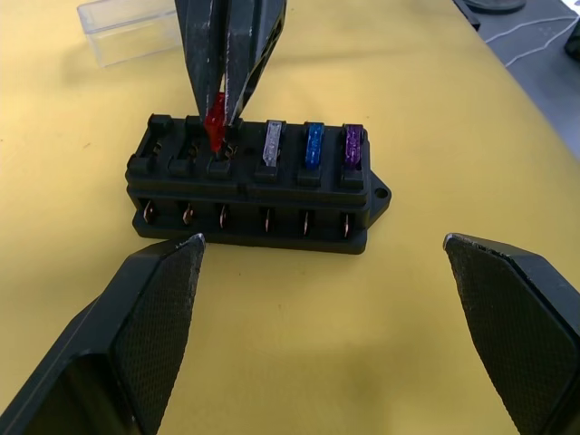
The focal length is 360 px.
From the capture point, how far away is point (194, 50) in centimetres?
11.0

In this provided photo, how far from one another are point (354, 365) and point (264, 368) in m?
0.030

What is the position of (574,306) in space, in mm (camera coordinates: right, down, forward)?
(50, 16, 62)

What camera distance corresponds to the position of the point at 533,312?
0.216ft

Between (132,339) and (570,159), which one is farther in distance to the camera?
(570,159)

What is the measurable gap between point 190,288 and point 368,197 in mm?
71

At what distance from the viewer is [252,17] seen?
0.350ft

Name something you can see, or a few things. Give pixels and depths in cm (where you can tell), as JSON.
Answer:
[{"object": "black fuse box", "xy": [253, 195], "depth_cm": 13.4}, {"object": "clear cover", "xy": [131, 29]}, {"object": "red fuse", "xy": [215, 121], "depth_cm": 12.7}]

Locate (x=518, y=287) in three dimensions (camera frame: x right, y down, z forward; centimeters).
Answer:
(4.5, 1.4, 7.0)

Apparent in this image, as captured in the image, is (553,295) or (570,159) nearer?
(553,295)

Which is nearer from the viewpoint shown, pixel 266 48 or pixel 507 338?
pixel 507 338

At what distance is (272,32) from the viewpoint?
117 mm

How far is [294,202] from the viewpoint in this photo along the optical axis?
134mm

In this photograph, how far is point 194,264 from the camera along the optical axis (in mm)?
95

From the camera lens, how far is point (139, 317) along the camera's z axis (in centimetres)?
6.3

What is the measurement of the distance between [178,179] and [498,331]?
112 mm

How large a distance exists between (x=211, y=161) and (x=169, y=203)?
2.4 centimetres

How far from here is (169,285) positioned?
0.252ft
